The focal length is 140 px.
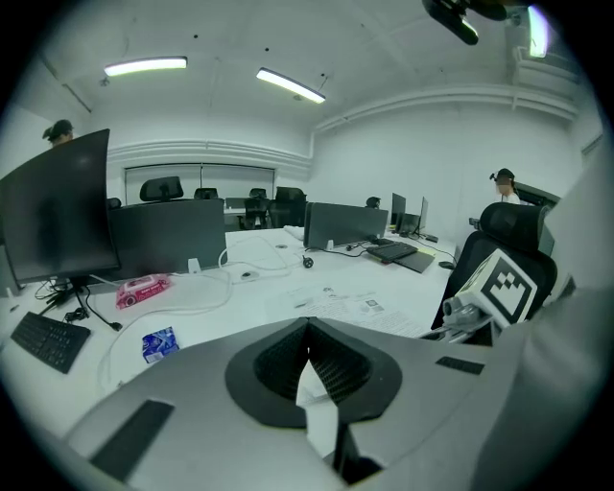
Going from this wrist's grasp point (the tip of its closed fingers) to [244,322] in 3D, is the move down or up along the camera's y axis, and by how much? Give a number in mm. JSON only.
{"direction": "down", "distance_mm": 116}

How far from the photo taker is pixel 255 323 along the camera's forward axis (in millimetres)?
288

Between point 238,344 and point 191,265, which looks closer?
point 238,344

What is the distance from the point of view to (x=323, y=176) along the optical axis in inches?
133.87

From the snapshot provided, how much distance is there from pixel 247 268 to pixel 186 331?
0.313 m

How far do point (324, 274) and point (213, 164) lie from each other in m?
3.660

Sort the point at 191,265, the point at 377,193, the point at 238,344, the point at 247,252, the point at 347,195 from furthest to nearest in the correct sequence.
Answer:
1. the point at 347,195
2. the point at 377,193
3. the point at 247,252
4. the point at 191,265
5. the point at 238,344

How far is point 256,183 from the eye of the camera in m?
3.427

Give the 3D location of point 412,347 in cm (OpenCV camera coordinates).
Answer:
(5.4, 5.1, 5.5)

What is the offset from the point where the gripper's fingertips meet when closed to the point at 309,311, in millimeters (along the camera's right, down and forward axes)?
(-2, 106, 230)

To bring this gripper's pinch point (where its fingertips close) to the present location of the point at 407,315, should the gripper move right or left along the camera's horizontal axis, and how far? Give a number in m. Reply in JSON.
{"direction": "right", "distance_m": 0.262}

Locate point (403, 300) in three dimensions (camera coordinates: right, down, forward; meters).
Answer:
(0.302, 0.169, 0.389)

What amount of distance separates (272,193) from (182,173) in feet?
7.352

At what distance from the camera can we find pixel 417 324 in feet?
0.947

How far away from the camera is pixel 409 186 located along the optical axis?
1975mm

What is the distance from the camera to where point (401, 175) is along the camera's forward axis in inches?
80.17

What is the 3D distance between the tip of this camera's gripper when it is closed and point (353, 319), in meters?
0.247

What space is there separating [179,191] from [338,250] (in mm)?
1172

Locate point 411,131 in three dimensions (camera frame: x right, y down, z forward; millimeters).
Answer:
(1736, -1921, 1717)

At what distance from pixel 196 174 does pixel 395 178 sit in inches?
158.24

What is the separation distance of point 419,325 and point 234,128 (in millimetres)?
3616

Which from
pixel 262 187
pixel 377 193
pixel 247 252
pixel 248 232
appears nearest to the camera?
pixel 247 252

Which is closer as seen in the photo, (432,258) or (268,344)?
(268,344)

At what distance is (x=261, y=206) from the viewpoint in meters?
2.774

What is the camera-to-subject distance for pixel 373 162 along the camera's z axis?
237.2cm

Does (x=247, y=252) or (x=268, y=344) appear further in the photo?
(x=247, y=252)

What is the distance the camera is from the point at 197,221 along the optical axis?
0.408 metres
